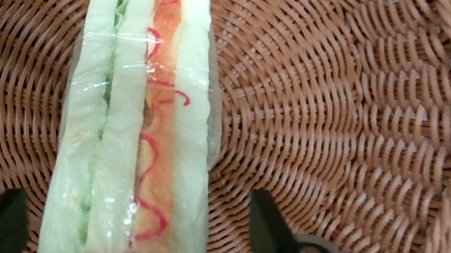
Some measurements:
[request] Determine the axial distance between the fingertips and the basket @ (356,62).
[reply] Measured along the approach axis, the fingertips are short of the basket @ (356,62) by 2.6 inches.
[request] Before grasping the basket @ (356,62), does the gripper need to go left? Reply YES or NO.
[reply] NO
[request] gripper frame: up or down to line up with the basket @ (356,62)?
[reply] In the gripper frame, the vertical direction toward the basket @ (356,62) is up.
